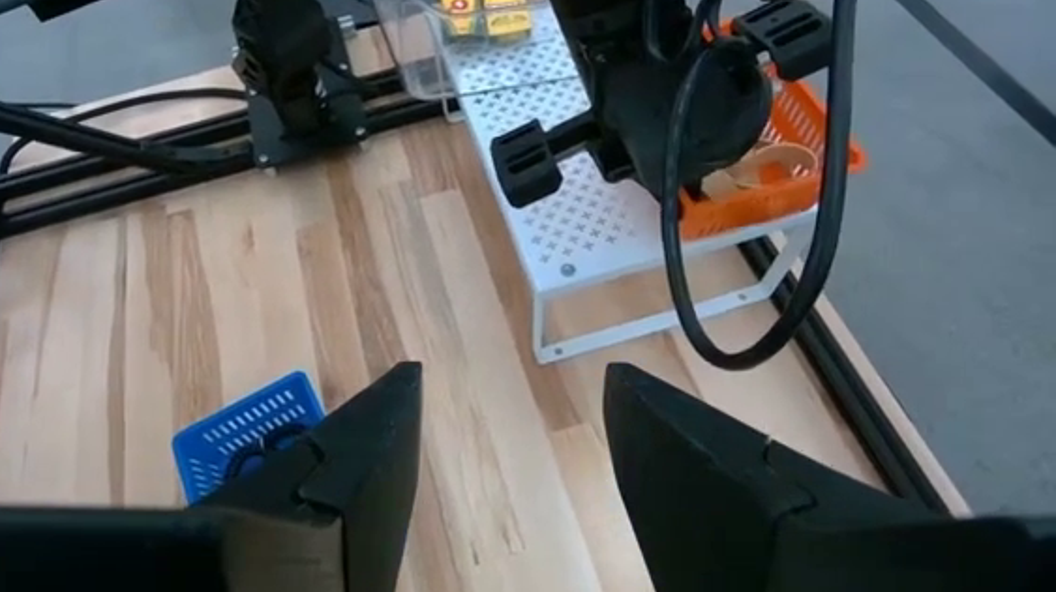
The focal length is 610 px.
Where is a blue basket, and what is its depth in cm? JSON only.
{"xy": [282, 403], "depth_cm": 49.5}
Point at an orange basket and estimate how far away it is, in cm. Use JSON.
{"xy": [783, 195], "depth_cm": 38.1}
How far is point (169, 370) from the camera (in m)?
0.562
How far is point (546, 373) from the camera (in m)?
0.525
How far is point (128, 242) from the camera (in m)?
0.643
